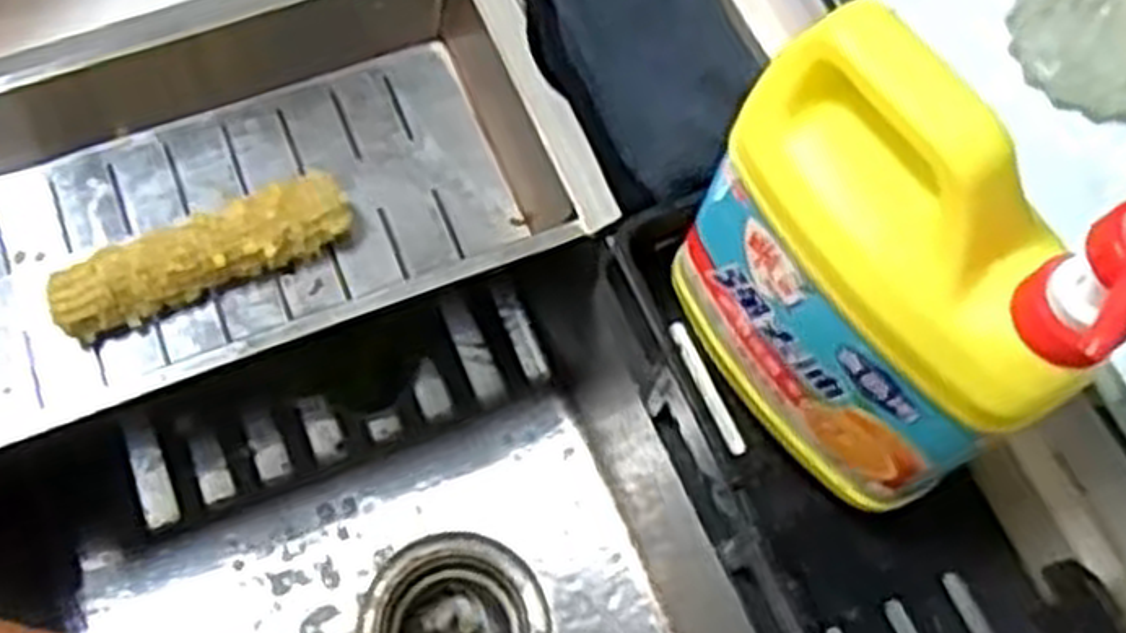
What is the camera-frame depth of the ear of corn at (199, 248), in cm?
64.4
